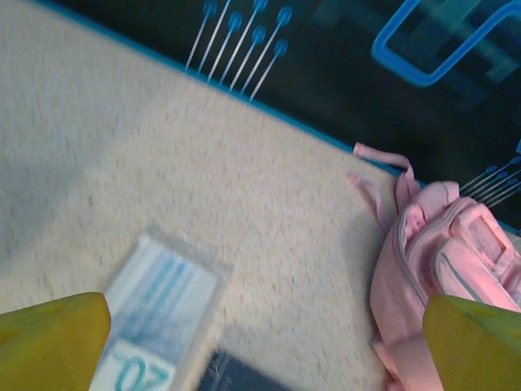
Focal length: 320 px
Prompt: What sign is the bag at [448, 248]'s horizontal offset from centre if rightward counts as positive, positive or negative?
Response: positive

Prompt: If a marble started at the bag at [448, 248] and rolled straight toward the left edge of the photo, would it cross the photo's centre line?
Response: yes

